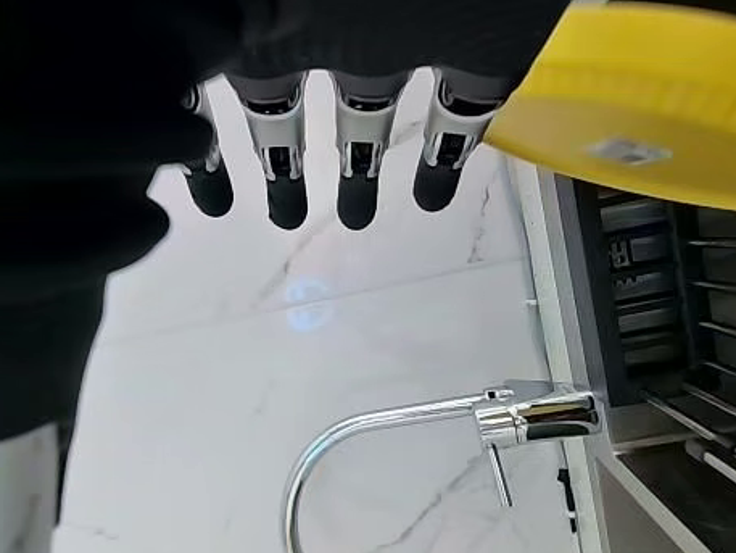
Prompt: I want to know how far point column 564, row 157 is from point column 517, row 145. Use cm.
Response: 3 cm

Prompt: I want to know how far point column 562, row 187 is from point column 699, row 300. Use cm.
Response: 13 cm

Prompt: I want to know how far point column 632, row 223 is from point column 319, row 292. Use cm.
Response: 31 cm

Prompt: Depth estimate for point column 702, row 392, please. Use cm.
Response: 41 cm

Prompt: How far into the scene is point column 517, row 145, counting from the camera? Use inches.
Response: 12 in

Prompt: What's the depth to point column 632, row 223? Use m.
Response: 0.41 m

